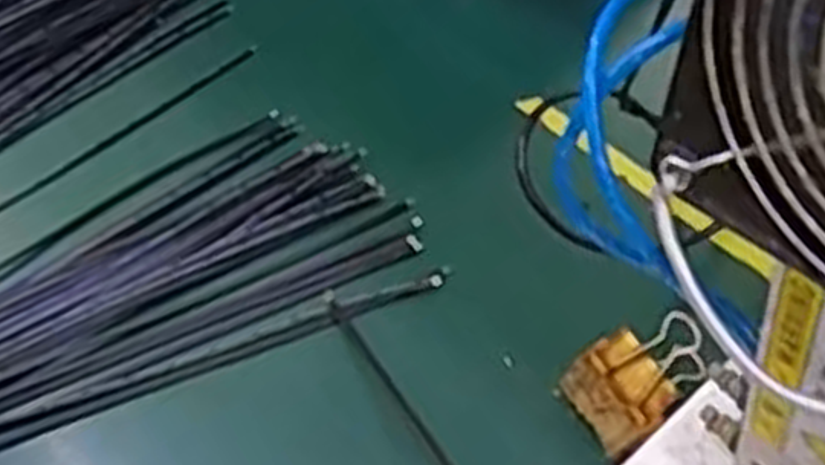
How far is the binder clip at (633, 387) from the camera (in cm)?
41.6
